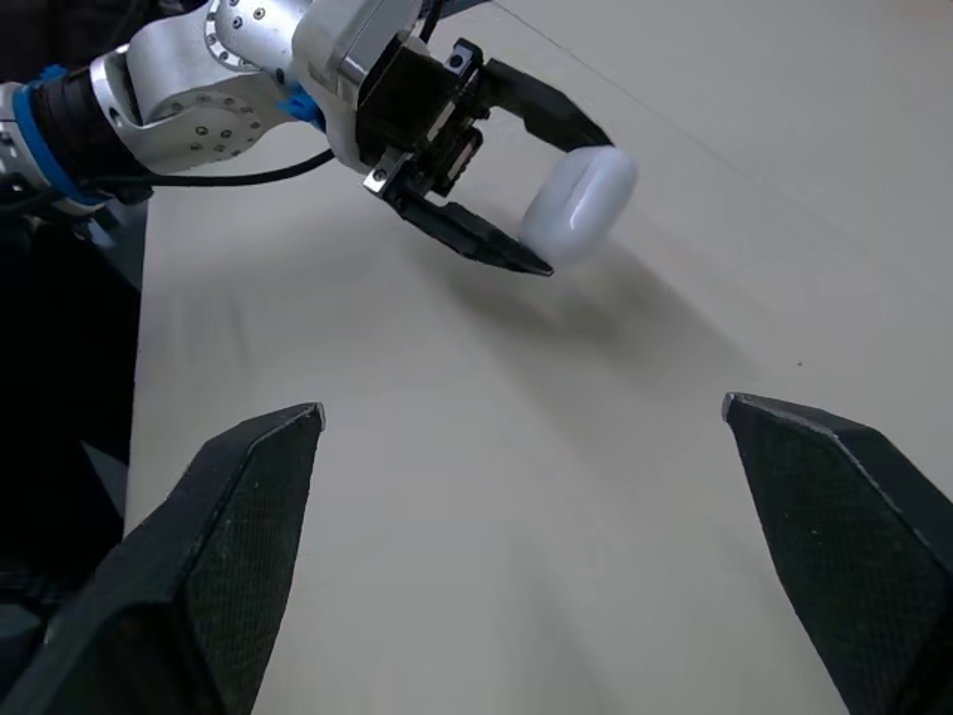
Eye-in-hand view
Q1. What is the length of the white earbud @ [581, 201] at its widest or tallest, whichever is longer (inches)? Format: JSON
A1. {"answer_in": 2.0}

